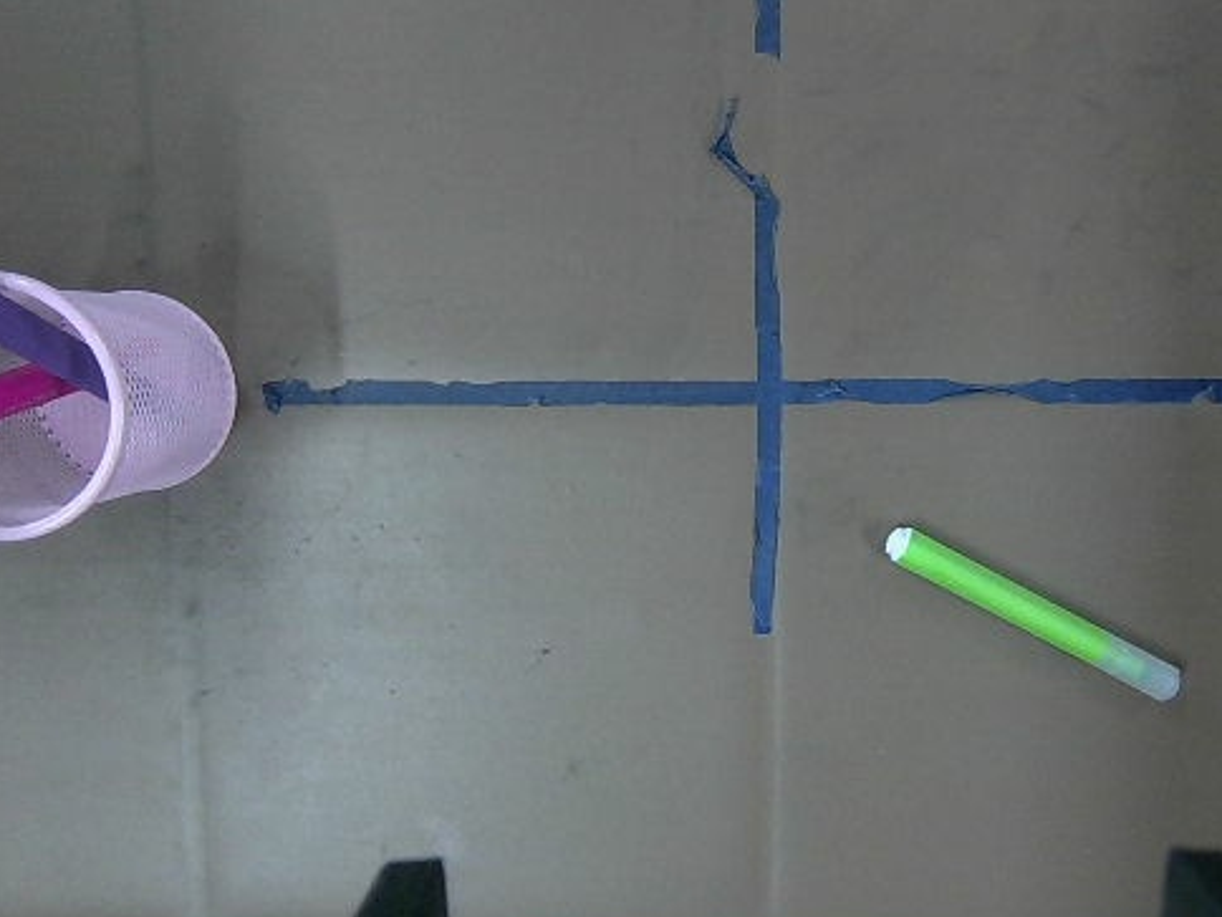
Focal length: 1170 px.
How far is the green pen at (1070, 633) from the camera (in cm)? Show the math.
Actual size ≈ 13.5 cm
Opposite edges: (890, 538), (1178, 690)
Size in the image = √((1178 − 890)² + (690 − 538)²) = 326 px
Distance = focal length × actual size / size in the image = 1170 × 13.5 / 326 = 48.5 cm
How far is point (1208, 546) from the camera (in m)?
0.486
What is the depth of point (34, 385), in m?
0.418
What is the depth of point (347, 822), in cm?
50.4
